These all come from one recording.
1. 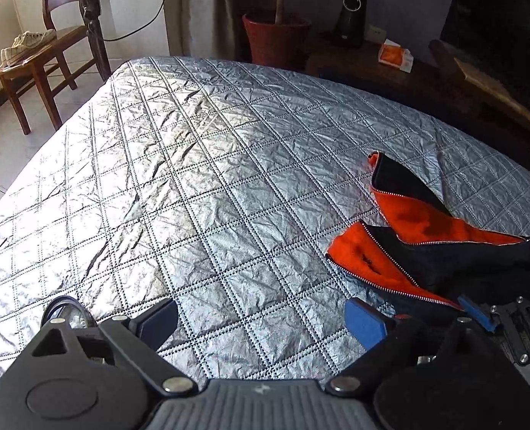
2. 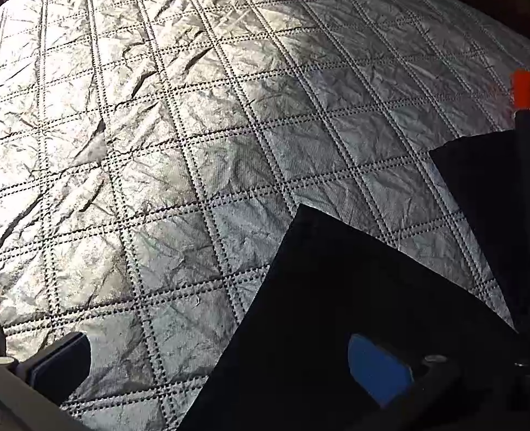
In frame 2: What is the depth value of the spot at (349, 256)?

23.7 cm

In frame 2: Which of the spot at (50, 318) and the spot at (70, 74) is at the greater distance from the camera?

the spot at (70, 74)

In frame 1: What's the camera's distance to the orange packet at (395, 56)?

85.7 cm

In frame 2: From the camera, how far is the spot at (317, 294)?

22.4 cm

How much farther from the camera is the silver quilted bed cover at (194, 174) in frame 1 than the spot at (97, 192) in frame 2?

10.1 cm

